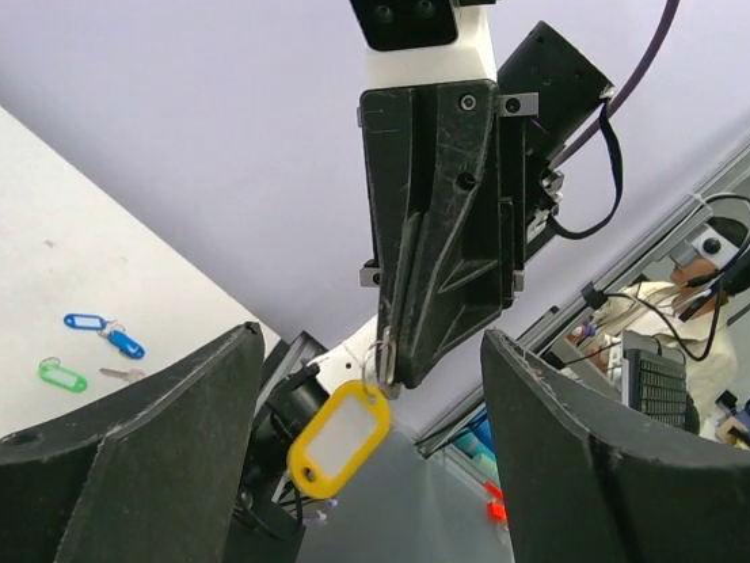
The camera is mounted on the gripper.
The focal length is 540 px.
To stretch a string straight from the camera to one object, which needs the longer string, the silver key at pixel (120, 375) or the yellow-capped key at pixel (337, 442)?
Answer: the silver key
After spinning the image half a turn, is the silver key at pixel (120, 375) on the left-hand side?
Answer: no
Scanning the photo from the right edge inward, does the silver key at pixel (120, 375) show up earlier than the yellow-capped key at pixel (337, 442)?
Answer: no
If this scene were split into depth-ordered layers for compositing, would the layer for the yellow-capped key at pixel (337, 442) sit above the layer for the silver key at pixel (120, 375)?
Answer: yes
